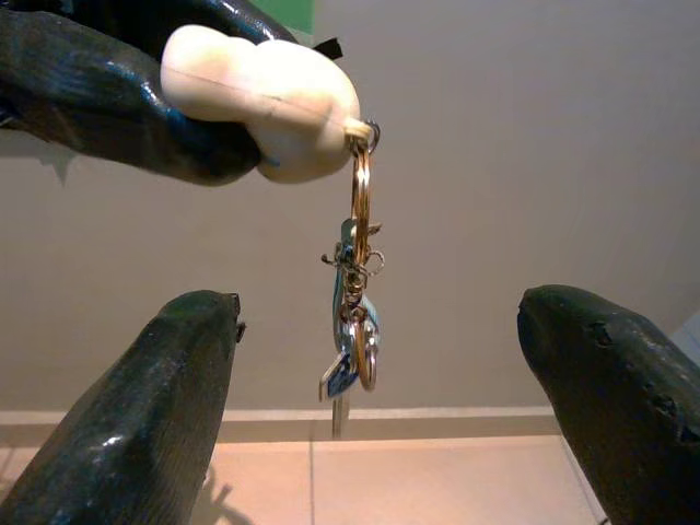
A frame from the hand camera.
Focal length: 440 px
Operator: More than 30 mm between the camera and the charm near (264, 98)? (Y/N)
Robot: Y
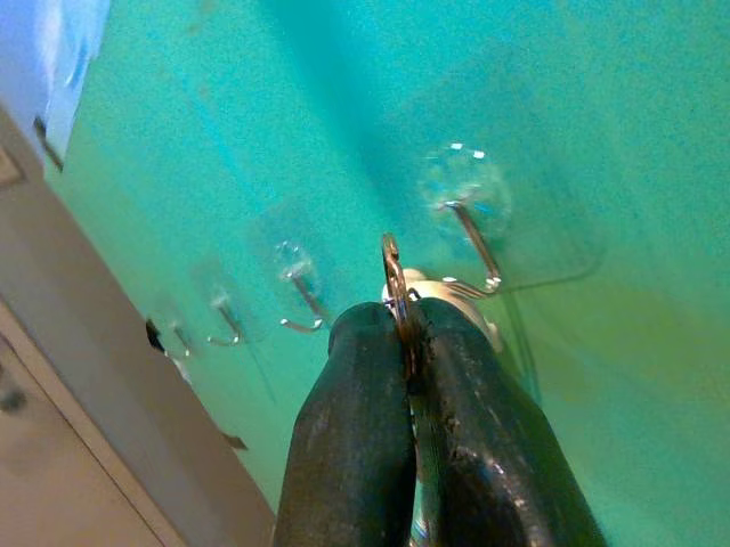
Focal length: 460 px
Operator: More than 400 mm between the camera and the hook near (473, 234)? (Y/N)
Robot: N
